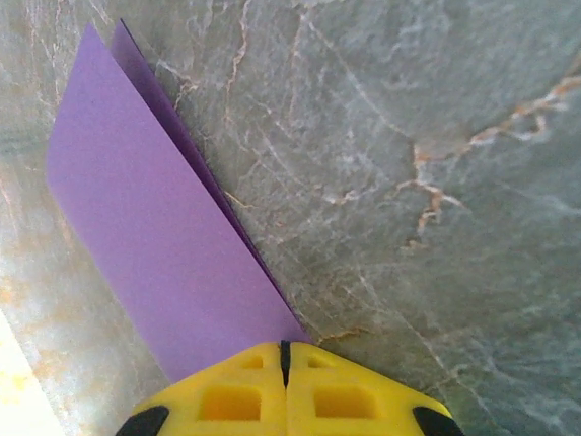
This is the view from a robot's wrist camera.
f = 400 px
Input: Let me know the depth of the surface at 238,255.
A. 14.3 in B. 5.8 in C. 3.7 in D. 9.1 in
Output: C. 3.7 in
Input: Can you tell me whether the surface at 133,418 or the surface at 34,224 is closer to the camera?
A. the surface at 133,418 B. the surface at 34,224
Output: A. the surface at 133,418
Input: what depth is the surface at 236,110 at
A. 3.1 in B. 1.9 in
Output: A. 3.1 in
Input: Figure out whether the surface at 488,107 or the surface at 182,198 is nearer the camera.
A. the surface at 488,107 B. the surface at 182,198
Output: A. the surface at 488,107
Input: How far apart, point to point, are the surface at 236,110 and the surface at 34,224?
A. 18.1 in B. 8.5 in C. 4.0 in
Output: B. 8.5 in
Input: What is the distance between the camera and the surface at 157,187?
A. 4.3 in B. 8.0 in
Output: A. 4.3 in
